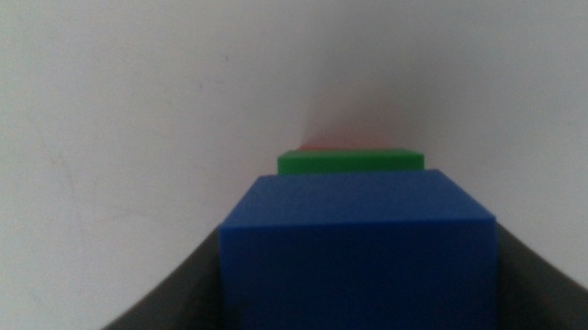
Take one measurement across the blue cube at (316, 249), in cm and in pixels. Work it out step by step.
Real size ~ 5.5 cm
Edge pixels: (220, 249), (496, 249)
Size in the image = 496 - 220 = 276 px
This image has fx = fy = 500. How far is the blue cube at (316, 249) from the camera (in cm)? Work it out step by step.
Depth = focal length * real size / size in the image = 500 * 5.5 / 276 = 10.0 cm
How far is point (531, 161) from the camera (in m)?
0.281
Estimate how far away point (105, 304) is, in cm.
26.7
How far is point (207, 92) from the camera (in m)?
0.265
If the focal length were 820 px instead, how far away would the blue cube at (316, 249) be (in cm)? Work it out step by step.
Depth = focal length * real size / size in the image = 820 * 5.5 / 276 = 16.3 cm
